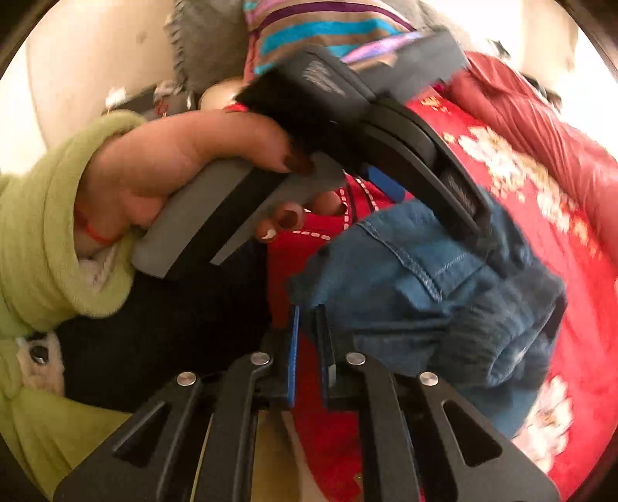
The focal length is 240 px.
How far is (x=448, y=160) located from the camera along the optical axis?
3.15 inches

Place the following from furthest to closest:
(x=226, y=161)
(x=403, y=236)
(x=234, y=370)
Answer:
1. (x=403, y=236)
2. (x=226, y=161)
3. (x=234, y=370)

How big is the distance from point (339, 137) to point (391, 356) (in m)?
0.107

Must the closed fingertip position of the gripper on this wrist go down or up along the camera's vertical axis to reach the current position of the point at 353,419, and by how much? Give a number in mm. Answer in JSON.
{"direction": "down", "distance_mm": 65}

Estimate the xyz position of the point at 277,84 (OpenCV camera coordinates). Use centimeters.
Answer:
(-1.0, -5.6, 6.3)

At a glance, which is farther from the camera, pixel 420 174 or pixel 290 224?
pixel 290 224

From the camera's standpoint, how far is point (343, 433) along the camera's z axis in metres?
0.117

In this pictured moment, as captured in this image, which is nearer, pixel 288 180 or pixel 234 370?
pixel 234 370

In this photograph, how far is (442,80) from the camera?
0.276 ft

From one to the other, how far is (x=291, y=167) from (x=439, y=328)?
11.6 centimetres

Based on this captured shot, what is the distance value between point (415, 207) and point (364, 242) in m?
0.058

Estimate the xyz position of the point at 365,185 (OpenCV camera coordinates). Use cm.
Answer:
(5.9, -7.0, 22.8)

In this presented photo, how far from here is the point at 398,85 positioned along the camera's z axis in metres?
0.079

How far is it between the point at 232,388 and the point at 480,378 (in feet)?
0.406

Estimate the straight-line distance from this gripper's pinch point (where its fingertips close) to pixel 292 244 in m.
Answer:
0.075

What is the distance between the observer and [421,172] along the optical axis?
0.253ft

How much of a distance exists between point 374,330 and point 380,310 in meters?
0.011

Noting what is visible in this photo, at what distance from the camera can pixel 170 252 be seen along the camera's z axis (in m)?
0.105

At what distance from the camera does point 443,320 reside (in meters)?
0.118

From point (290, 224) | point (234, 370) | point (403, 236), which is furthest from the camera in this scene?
point (403, 236)

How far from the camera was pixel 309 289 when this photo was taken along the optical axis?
0.136 meters

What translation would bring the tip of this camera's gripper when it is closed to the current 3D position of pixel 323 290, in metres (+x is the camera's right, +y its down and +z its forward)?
(0.008, -0.016, 0.001)

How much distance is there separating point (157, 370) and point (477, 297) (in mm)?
207

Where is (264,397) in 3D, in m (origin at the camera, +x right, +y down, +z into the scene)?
(-0.013, 0.044, 0.063)

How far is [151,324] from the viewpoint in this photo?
12.0 cm

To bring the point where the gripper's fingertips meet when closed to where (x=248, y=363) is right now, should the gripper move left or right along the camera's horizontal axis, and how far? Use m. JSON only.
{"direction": "left", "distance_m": 0.021}

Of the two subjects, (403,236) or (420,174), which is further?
(403,236)
